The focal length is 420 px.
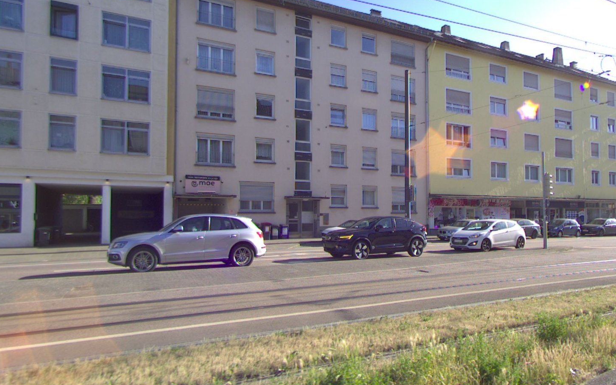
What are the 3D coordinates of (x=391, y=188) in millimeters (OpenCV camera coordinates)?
(6410, -327, 31327)

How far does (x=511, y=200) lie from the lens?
126 ft

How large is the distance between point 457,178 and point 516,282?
27155 mm

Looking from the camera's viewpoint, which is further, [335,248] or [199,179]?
[199,179]

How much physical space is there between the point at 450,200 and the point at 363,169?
29.8 feet

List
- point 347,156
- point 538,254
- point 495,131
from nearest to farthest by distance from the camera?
point 538,254
point 347,156
point 495,131

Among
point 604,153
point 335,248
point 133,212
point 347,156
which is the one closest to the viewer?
point 335,248

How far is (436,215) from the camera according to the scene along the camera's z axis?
3887 centimetres

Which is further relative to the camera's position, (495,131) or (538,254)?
(495,131)

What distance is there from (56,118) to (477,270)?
22203 mm

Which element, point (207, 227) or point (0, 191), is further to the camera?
point (0, 191)

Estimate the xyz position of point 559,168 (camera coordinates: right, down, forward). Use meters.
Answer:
(25.23, -2.35, 39.85)

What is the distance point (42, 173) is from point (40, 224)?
2.50 m

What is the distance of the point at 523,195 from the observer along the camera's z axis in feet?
116

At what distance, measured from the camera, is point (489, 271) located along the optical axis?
9732 millimetres

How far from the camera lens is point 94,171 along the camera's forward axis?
2361cm

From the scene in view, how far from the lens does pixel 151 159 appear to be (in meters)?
24.2

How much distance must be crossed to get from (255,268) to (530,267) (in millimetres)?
7128

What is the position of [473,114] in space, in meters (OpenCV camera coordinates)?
(14.18, -6.41, 34.76)

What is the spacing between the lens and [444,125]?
3363cm

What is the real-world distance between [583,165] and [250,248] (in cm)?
4084

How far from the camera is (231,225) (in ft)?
43.6

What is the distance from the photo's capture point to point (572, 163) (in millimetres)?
40049
